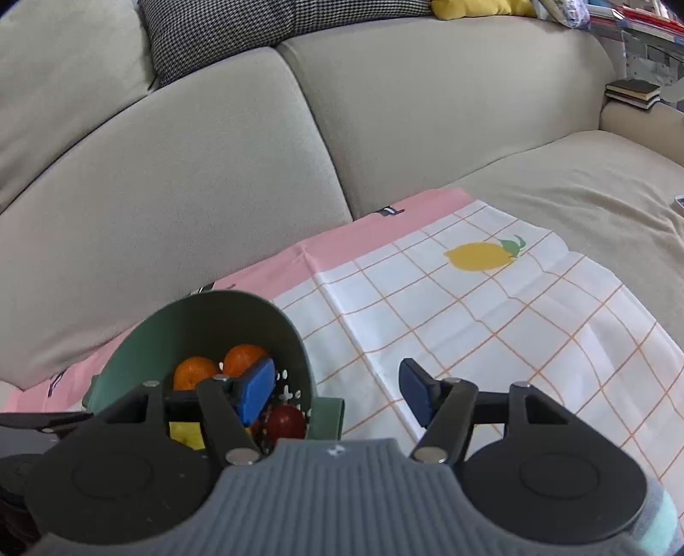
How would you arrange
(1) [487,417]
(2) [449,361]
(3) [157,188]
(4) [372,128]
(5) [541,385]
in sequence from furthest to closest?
(4) [372,128]
(3) [157,188]
(2) [449,361]
(5) [541,385]
(1) [487,417]

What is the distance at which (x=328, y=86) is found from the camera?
0.398 meters

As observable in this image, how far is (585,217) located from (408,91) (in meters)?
0.314

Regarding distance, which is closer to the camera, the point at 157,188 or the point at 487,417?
the point at 487,417

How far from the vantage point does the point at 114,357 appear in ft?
0.726

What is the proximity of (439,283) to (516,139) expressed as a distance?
1.385 feet

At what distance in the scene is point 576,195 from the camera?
31.9cm

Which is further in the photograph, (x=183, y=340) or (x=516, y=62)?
(x=516, y=62)

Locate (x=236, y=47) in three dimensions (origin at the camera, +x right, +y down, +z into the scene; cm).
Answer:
(-15.5, -37.2, 38.1)

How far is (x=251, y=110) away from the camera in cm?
38.2

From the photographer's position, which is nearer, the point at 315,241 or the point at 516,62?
the point at 315,241

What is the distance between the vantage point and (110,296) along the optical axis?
0.385m

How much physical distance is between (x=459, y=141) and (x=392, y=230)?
0.780 feet

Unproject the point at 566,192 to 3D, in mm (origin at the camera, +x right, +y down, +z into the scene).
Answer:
(302, -125, 331)

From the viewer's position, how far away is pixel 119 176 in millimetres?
351

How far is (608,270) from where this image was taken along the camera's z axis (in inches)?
8.65

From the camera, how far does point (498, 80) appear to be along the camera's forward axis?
1.481 feet

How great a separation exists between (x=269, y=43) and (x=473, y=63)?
35.4 cm

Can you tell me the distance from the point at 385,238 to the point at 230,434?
0.325m

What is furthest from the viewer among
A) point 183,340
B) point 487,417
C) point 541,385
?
point 183,340

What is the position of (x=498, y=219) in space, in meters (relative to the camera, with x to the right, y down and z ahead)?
(0.185, -0.077, 0.329)

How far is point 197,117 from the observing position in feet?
1.200

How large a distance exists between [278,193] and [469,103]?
35.7cm
